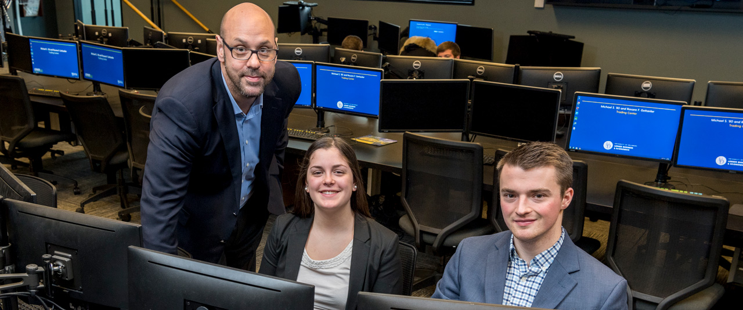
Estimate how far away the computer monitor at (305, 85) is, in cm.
399.0
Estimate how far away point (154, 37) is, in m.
6.418
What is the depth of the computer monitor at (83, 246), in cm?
139.6
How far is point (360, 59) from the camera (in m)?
4.664
